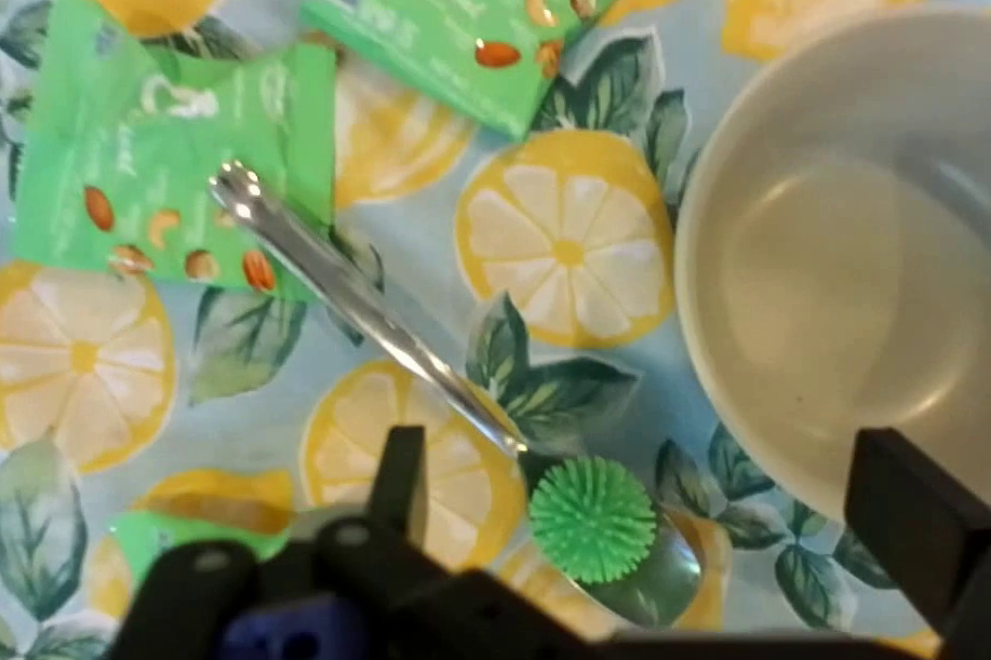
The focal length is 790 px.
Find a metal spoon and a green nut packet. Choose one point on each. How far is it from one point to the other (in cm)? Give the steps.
Metal spoon: pixel (361, 304), depth ≈ 26.7 cm
Green nut packet: pixel (171, 148), depth ≈ 25.6 cm
Difference across the image ≈ 7.7 cm
Depth difference = 26.7 - 25.6 = 1.1 cm
Distance = sqrt(difference across the image^2 + depth difference^2) = sqrt(7.7^2 + 1.1^2) = 7.8 cm
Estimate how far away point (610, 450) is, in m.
0.273
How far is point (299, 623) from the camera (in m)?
0.111
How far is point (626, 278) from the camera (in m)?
0.272
